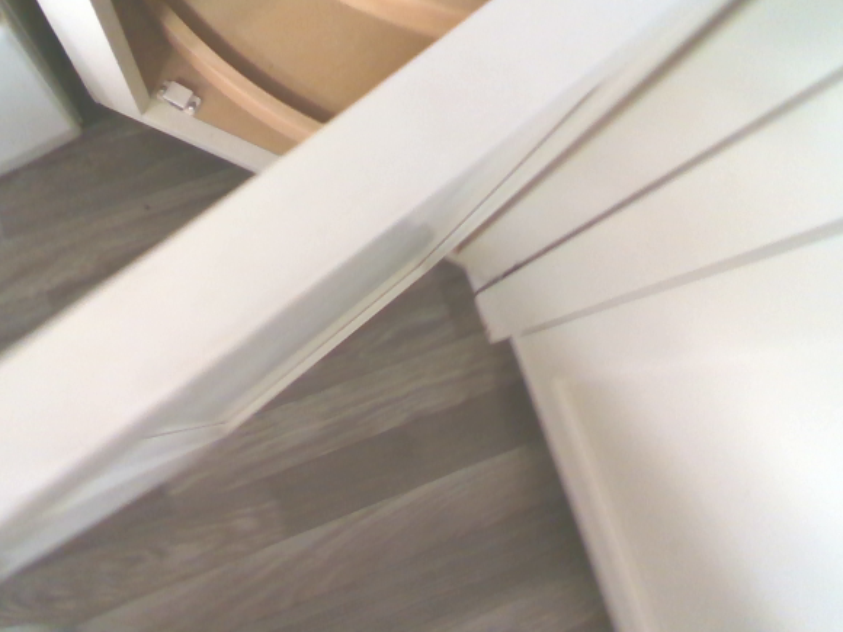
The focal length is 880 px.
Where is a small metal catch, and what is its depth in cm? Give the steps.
Pixel: (176, 96)
Opposite edges: (161, 87), (197, 106)
Span in pixels = sqrt((197 - 161)**2 + (106 - 87)**2) = 41 px
Actual span ~ 3.7 cm
Depth = focal length * actual span / span in pixels = 880 * 3.7 / 41 = 79.4 cm
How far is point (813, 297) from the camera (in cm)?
42.5
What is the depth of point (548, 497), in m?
0.93
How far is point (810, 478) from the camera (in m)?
0.48
